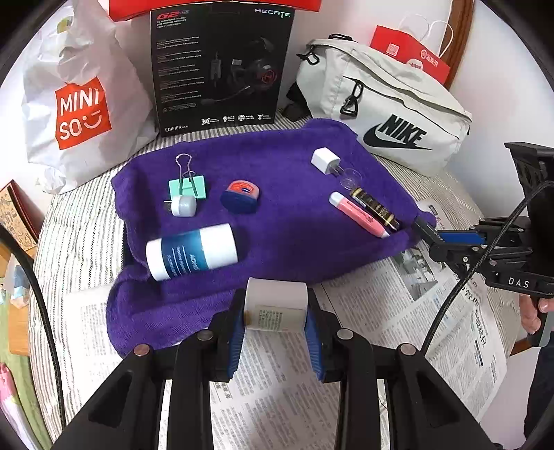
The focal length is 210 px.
<question>Depth comparison between the grey Nike bag at [388, 114] and the blue-and-white bottle at [192, 251]: which is farther? Reply in plain English.</question>
<answer>I'd go with the grey Nike bag.</answer>
<question>Looking at the small white bottle at [276, 305], how wide is it? Reply in plain English.</question>
<answer>31 millimeters wide.</answer>
<question>Given the small white bottle at [276, 305] and the black headset box at [222, 66], return the one closer to the camera. Reply in plain English.</question>
<answer>It looks like the small white bottle is nearer.</answer>
<question>closer one? the green binder clip at [187, 183] / the white charger plug at [325, 160]
Reply in plain English.</question>
<answer>The green binder clip.</answer>
<question>Set the gripper width for the blue-and-white bottle at [192, 251]: how wide is it? Reply in plain English.</question>
<answer>Somewhere near 34 millimeters.</answer>
<question>What distance separates the purple towel at [294, 225] from the camera? Reply in plain English.</question>
<answer>Estimated at 227 millimeters.</answer>
<question>How far into the scene is the pink highlighter at [358, 215], counting from the camera? Reply in plain English.</question>
<answer>Roughly 235 millimeters from the viewpoint.</answer>
<question>Edge to edge, how wide is the blue-and-red sharpener at [241, 196]? Reply in plain English.</question>
<answer>Something like 37 millimeters.</answer>
